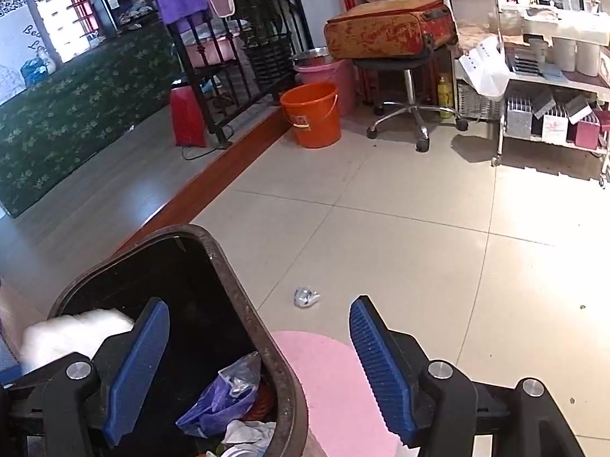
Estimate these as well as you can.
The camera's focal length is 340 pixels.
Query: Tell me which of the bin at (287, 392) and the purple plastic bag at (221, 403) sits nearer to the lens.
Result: The nearer one is the bin.
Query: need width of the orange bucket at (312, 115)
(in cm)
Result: I'd put it at 24.4 cm.
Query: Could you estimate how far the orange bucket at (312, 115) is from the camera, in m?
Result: 1.496 m, roughly.
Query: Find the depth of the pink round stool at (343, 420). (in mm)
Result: That's 396 mm.
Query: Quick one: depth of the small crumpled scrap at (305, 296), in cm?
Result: Depth: 95.2 cm.
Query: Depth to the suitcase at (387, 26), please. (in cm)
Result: About 108.2 cm from the camera.
